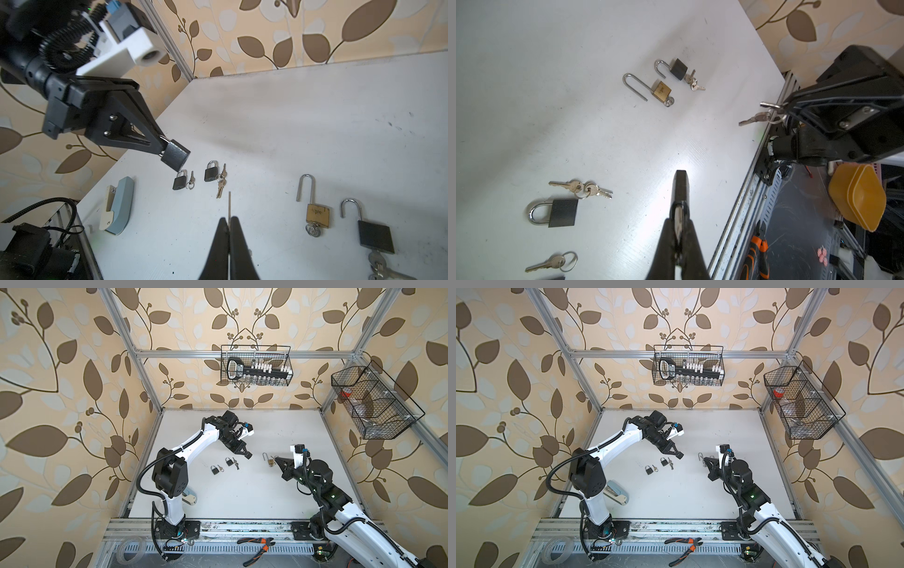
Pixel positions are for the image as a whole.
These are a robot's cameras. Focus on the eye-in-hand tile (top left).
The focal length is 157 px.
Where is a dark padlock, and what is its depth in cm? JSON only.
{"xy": [176, 155], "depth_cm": 19.5}
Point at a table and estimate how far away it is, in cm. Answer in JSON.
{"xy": [315, 121], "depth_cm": 36.3}
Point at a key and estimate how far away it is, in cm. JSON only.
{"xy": [229, 203], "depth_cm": 31.9}
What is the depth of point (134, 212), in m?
0.415
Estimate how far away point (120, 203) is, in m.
0.407
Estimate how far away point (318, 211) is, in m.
0.241
